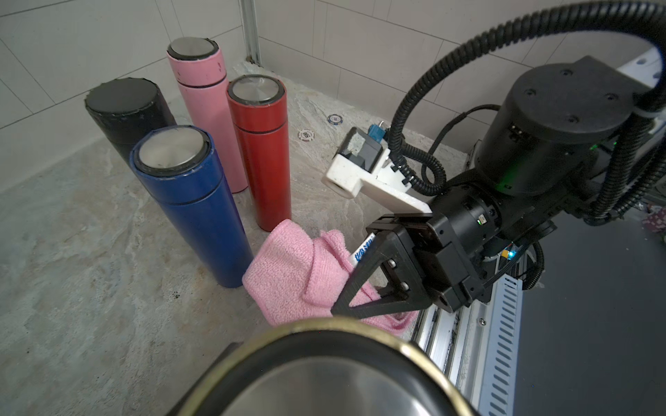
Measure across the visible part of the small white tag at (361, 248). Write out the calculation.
True size ≈ 3.1 cm
Edge pixels: (351, 263), (372, 233)
Apparent size = √((372 − 351)² + (263 − 233)²) = 37 px
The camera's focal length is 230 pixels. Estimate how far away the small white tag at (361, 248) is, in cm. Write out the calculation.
Depth = focal length × true size ÷ apparent size = 230 × 3.1 ÷ 37 = 19.3 cm
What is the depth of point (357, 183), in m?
0.18
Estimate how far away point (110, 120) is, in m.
0.21
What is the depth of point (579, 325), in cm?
35.6
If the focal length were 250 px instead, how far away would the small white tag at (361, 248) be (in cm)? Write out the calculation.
Depth = focal length × true size ÷ apparent size = 250 × 3.1 ÷ 37 = 20.9 cm
